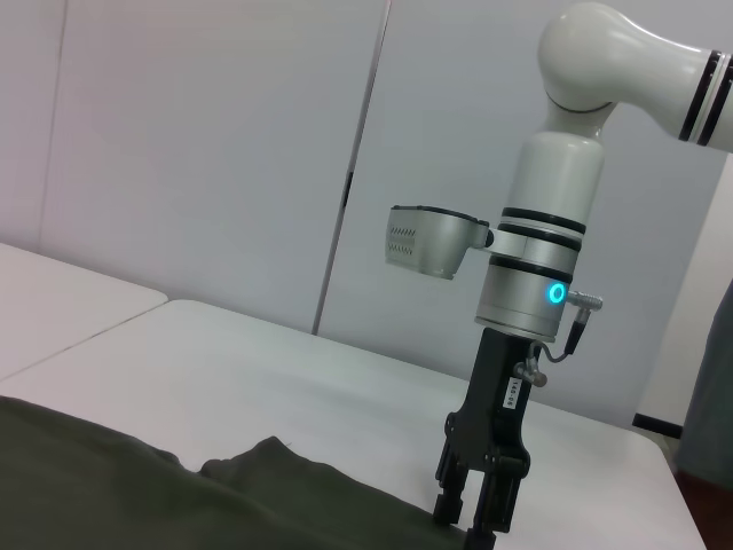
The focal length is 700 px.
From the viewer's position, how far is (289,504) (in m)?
0.478

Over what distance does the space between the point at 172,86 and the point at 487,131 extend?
1.160ft

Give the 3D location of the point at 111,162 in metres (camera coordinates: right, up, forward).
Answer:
(-0.290, 0.138, 0.824)

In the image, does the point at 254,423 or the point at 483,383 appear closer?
the point at 483,383

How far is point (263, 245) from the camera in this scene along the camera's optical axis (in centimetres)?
81.5

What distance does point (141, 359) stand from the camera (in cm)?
65.8

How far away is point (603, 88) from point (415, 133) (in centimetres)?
34.8

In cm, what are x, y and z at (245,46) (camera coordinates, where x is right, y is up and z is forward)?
(-12.3, 25.4, 76.5)

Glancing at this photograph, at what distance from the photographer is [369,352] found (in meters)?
0.813

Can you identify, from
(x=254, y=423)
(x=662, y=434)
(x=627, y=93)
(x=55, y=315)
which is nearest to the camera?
(x=627, y=93)

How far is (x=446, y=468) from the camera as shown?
19.43 inches

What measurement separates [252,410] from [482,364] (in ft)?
0.800

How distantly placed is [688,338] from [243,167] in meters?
1.794

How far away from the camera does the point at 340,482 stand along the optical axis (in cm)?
51.7

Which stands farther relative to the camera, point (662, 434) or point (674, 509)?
point (662, 434)

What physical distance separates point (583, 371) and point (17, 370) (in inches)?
22.42

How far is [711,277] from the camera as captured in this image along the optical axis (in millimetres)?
2085

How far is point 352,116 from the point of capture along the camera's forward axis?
762 millimetres

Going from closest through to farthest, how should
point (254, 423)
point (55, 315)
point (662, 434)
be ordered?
point (254, 423), point (55, 315), point (662, 434)

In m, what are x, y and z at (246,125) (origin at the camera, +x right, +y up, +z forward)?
(-0.126, 0.173, 0.785)

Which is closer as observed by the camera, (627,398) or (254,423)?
(254,423)

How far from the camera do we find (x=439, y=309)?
796 mm

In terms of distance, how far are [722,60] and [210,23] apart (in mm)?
541
